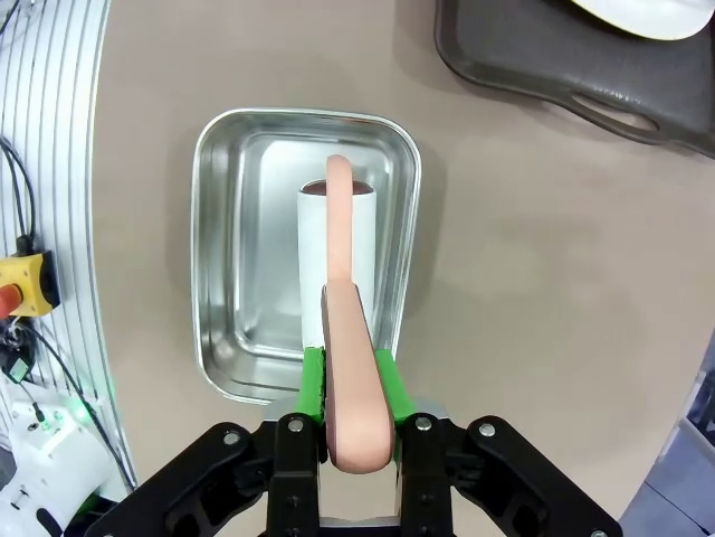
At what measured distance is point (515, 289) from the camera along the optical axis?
11.50 inches

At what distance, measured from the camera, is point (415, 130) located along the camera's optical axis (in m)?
0.261

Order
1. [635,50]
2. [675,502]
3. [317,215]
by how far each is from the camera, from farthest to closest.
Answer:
[675,502] > [635,50] > [317,215]

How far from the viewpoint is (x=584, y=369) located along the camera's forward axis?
1.028 feet

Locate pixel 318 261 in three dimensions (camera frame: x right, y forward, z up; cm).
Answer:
(-2.0, 20.1, 0.6)

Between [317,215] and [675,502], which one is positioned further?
[675,502]

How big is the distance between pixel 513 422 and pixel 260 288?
24.5cm

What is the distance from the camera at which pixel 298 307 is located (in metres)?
0.296

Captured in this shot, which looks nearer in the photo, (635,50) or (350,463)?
(350,463)

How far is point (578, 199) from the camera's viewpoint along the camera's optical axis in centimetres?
27.1

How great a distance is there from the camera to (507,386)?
317mm

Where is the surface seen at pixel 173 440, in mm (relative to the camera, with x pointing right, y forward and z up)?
(-177, 338, -159)

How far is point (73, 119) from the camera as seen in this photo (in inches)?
15.24

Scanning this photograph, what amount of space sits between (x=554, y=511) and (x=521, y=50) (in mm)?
276

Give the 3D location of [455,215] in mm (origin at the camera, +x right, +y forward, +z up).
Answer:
(67, 277, 41)

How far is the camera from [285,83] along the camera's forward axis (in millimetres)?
251

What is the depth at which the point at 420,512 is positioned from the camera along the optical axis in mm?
73

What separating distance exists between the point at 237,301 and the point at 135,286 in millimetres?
90

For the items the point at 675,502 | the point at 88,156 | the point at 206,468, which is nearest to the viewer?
the point at 206,468

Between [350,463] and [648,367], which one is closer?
[350,463]

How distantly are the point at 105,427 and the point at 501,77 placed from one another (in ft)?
2.209

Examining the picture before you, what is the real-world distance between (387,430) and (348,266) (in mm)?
90

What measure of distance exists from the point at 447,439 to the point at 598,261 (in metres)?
0.254
